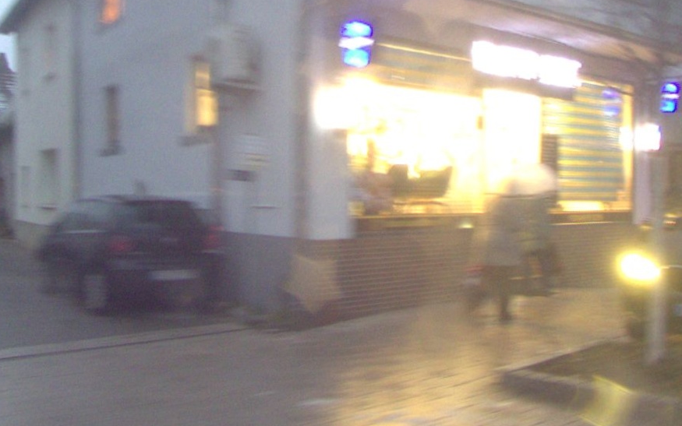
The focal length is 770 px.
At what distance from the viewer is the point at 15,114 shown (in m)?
22.6

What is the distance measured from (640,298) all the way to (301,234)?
3.47m

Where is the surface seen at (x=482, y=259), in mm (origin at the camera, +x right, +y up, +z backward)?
(1632, -527, -9546)

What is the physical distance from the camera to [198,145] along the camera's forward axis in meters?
11.5

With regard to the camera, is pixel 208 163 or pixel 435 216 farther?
pixel 208 163

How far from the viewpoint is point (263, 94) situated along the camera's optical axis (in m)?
9.95

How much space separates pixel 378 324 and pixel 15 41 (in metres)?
17.9

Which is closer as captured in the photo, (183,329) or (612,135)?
(183,329)

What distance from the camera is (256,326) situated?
877 cm

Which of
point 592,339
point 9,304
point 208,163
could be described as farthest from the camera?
point 208,163

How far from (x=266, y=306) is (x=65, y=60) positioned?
1005 centimetres

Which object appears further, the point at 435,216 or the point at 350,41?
the point at 435,216

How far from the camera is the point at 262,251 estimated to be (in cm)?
989

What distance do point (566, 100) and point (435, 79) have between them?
326 centimetres

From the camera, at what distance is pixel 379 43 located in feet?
32.1

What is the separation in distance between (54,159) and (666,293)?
51.0ft

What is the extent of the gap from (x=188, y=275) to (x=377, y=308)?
234 centimetres

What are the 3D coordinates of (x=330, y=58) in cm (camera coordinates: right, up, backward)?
(-15, 171, -894)

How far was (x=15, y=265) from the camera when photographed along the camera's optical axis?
14.6 metres

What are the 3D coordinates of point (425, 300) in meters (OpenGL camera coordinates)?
(1.04, -1.07, -10.21)

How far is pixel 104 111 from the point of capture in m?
15.3

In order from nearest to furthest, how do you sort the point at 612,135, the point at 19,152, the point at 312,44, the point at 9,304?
the point at 312,44
the point at 9,304
the point at 612,135
the point at 19,152

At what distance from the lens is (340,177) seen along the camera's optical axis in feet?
29.9
